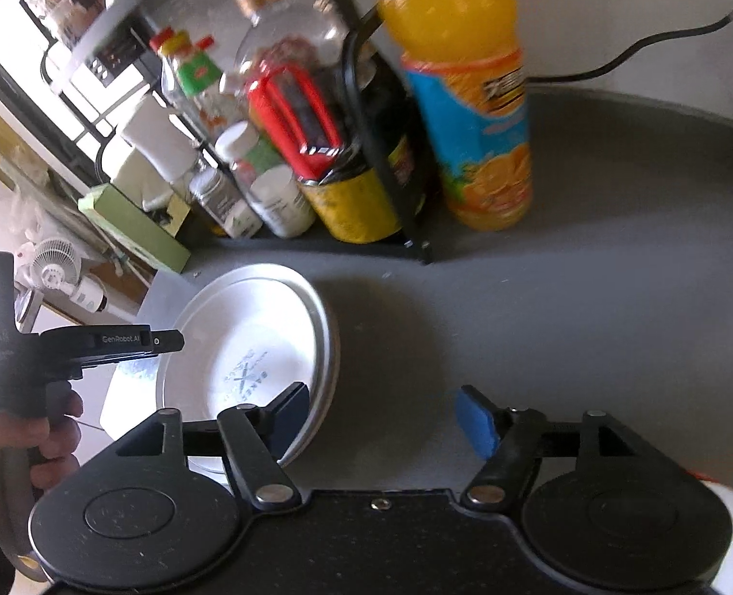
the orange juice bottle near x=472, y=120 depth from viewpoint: 0.20 meters
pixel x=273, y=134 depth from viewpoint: 0.23 meters
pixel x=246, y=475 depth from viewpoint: 0.06 meters
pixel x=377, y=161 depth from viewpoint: 0.22 meters
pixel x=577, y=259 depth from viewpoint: 0.26 meters
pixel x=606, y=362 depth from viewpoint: 0.22 meters
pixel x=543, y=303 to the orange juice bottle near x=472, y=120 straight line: 0.15 meters
